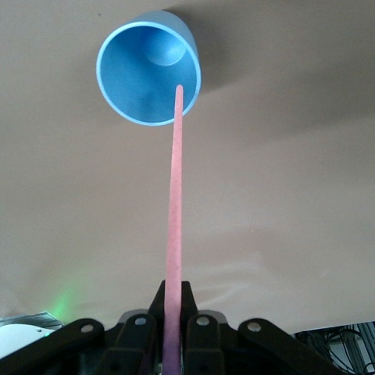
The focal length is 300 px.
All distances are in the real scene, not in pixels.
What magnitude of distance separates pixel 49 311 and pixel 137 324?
66.8cm

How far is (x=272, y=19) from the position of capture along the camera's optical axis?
11.42 inches

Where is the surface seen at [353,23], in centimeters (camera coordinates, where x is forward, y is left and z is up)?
(28.8, -16.3, 16.0)

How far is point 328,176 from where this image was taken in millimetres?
408

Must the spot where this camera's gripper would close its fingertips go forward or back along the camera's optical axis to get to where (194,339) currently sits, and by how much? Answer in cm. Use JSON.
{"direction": "back", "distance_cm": 6.3}

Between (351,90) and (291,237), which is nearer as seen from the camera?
(351,90)

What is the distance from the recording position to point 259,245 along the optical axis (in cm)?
50.6

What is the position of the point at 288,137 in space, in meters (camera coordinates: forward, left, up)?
(0.372, -0.126, 0.062)

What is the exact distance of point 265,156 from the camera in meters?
0.390

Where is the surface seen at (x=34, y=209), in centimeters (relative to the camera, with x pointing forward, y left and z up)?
(47.0, 23.5, -3.4)

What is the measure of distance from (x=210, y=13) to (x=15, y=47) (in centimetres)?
20.4

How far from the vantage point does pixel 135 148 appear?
1.286ft

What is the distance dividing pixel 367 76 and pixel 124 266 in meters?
0.471

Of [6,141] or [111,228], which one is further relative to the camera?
[111,228]

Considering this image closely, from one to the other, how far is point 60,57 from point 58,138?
10.3cm

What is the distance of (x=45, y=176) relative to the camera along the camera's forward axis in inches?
16.79

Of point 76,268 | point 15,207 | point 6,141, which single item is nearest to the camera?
point 6,141

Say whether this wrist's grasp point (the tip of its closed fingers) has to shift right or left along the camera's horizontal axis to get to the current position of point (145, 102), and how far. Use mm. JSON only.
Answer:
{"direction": "left", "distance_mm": 33}

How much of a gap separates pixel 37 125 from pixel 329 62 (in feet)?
1.132

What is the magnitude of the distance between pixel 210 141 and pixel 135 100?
5.40 inches

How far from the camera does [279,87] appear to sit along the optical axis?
0.332 meters

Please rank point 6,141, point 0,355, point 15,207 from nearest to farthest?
1. point 6,141
2. point 15,207
3. point 0,355

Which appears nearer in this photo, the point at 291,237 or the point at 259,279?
the point at 291,237

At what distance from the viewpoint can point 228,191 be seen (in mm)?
431

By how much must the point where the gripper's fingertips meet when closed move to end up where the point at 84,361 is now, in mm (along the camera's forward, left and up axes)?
(-58, 31, 0)

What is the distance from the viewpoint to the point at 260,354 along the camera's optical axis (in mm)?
98

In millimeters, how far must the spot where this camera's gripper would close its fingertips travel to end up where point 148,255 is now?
381
